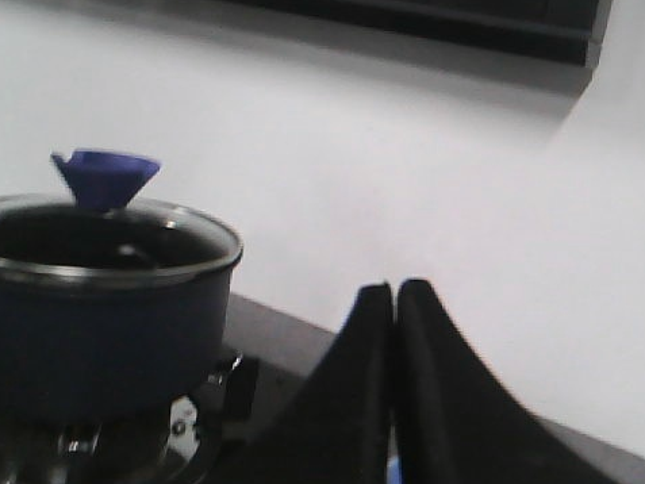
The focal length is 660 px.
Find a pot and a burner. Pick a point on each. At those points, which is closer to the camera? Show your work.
Pot: pixel (95, 307), depth ~ 34.2 cm
Burner: pixel (144, 449), depth ~ 40.4 cm
Comparison: 34.2 < 40.4
Closer: pot
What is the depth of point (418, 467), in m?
0.076
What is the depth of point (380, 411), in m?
0.076
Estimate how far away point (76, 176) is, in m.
0.383
